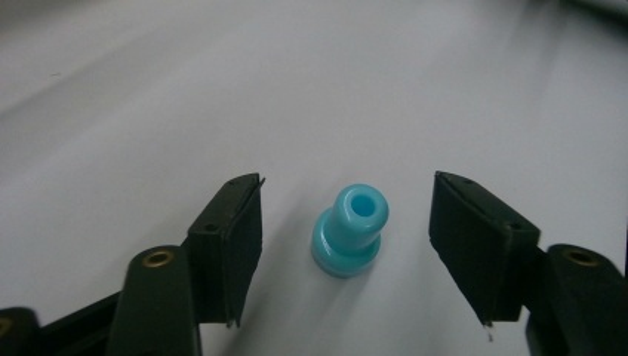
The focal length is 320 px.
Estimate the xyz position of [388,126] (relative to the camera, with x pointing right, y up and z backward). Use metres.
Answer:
(0.040, 0.027, -0.172)

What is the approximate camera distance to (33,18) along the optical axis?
7.02 inches

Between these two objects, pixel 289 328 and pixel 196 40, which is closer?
pixel 289 328

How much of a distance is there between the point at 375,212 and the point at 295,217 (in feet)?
0.147

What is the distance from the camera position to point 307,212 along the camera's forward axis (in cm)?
13.9

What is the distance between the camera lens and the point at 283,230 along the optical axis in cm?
13.3

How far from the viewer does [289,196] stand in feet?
0.465

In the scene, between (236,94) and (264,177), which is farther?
(236,94)

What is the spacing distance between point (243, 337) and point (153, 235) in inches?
2.06

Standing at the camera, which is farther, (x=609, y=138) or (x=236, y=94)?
(x=609, y=138)

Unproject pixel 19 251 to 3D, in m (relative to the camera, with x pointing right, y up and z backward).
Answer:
(-0.106, -0.026, -0.115)

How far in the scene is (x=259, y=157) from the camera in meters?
0.150

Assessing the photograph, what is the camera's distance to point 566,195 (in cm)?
16.4

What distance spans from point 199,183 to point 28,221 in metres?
0.063

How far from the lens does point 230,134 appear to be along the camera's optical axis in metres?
0.155

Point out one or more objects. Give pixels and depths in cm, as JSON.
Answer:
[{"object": "small blue plug", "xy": [350, 229], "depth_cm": 10.1}]

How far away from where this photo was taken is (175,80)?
16.8 cm

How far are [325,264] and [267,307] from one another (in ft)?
0.085
